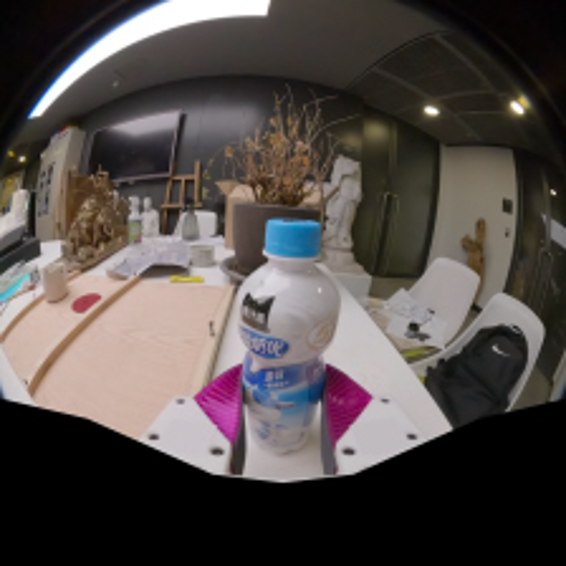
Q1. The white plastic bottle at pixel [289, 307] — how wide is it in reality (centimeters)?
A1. around 4.2 centimeters

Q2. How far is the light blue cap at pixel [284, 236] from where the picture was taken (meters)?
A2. around 0.094 meters

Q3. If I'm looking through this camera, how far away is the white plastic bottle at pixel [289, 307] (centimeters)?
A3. around 9.3 centimeters

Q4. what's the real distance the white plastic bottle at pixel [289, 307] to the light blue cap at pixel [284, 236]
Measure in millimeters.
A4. around 30 millimeters

